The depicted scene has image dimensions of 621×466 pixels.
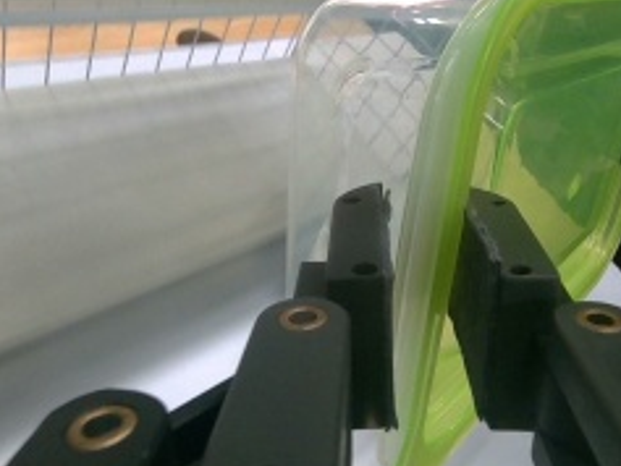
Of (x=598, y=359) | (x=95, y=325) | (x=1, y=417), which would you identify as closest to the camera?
(x=598, y=359)

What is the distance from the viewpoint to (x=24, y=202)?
32.8cm

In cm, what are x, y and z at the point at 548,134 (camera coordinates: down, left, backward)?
(-3.2, -7.8, -17.9)

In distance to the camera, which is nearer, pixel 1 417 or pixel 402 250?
pixel 402 250

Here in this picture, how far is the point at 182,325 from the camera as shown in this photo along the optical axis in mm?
336

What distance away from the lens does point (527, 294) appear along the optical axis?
3.13 inches

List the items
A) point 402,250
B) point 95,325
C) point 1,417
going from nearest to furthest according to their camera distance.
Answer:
1. point 402,250
2. point 1,417
3. point 95,325

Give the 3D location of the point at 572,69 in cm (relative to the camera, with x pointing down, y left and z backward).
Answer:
(-5.1, -8.1, -16.9)

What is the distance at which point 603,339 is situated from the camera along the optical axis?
0.07 m

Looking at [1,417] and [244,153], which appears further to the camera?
[244,153]

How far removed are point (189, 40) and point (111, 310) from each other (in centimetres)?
21.6

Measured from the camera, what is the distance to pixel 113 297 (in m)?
0.32

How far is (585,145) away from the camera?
188 mm

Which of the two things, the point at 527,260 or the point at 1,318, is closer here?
the point at 527,260

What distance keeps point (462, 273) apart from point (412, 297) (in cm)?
1.3

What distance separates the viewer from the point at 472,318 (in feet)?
0.30

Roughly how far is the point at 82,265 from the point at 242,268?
0.10 meters

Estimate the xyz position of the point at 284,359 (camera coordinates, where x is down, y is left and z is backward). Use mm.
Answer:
(15, 3, -69)

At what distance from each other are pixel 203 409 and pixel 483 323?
0.140 ft

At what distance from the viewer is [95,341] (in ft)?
1.02

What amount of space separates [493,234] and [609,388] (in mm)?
37

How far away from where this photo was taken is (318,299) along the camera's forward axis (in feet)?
0.27
